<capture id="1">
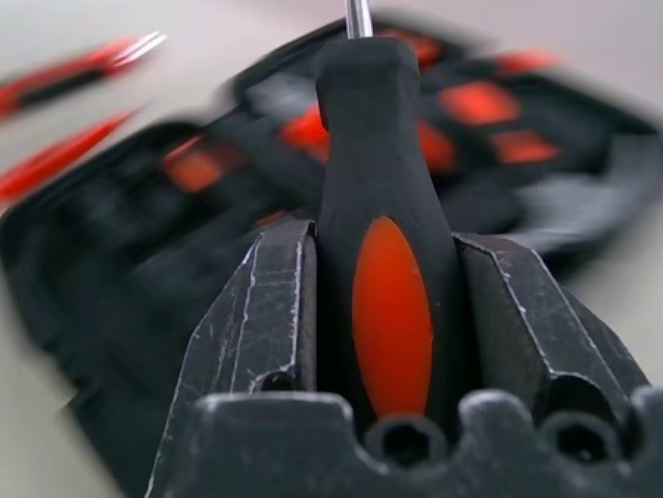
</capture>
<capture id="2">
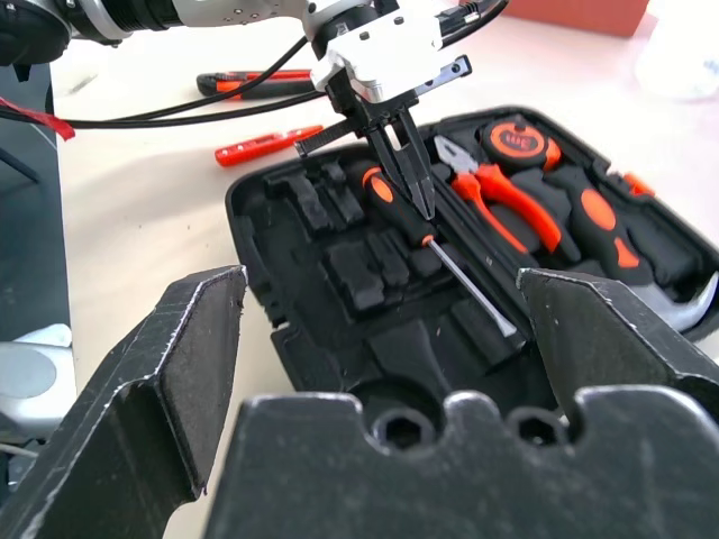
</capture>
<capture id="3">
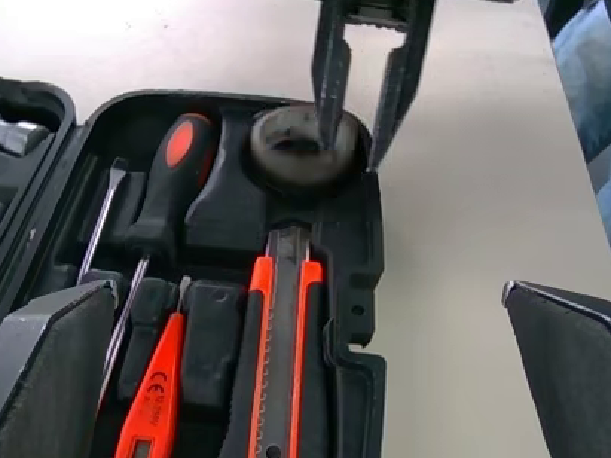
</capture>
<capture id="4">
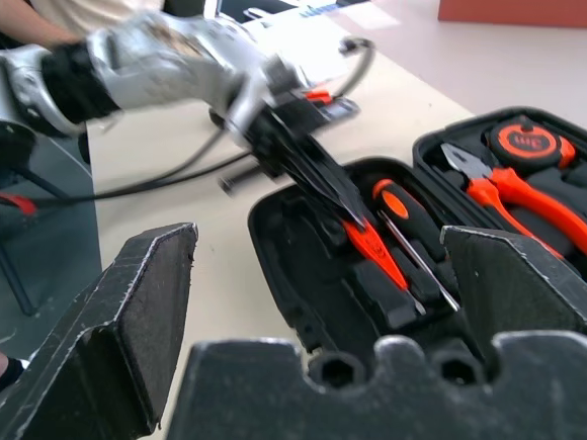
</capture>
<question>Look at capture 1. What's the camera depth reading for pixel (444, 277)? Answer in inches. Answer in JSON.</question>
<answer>{"value_in": 3.2}</answer>
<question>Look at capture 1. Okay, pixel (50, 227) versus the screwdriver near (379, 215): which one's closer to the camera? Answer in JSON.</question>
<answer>{"value": "screwdriver near (379, 215)"}</answer>
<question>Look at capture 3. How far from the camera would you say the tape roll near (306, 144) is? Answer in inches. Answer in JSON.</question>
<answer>{"value_in": 10.8}</answer>
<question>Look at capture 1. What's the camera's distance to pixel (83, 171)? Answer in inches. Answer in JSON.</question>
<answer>{"value_in": 13.0}</answer>
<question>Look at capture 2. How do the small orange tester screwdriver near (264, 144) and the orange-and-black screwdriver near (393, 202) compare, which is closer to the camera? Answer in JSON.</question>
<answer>{"value": "orange-and-black screwdriver"}</answer>
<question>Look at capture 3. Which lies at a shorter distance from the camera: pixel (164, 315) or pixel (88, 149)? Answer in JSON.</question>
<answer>{"value": "pixel (164, 315)"}</answer>
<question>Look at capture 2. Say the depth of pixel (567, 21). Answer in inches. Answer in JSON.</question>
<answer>{"value_in": 23.1}</answer>
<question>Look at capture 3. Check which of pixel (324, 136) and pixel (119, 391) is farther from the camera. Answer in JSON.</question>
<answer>{"value": "pixel (324, 136)"}</answer>
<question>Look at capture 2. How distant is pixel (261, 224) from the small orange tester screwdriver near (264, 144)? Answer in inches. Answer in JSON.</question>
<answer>{"value_in": 4.0}</answer>
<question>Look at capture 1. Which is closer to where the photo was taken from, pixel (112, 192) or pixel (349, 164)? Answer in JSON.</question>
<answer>{"value": "pixel (349, 164)"}</answer>
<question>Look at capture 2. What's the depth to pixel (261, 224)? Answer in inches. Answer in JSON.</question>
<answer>{"value_in": 12.7}</answer>
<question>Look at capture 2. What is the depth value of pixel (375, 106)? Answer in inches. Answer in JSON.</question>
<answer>{"value_in": 10.8}</answer>
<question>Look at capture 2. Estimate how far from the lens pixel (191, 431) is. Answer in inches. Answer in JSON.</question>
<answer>{"value_in": 2.6}</answer>
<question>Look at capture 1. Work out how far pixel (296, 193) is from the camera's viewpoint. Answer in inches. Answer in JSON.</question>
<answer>{"value_in": 11.6}</answer>
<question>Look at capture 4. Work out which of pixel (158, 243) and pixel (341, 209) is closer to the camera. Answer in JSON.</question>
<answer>{"value": "pixel (158, 243)"}</answer>
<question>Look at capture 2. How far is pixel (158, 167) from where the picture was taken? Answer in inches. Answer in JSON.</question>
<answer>{"value_in": 15.0}</answer>
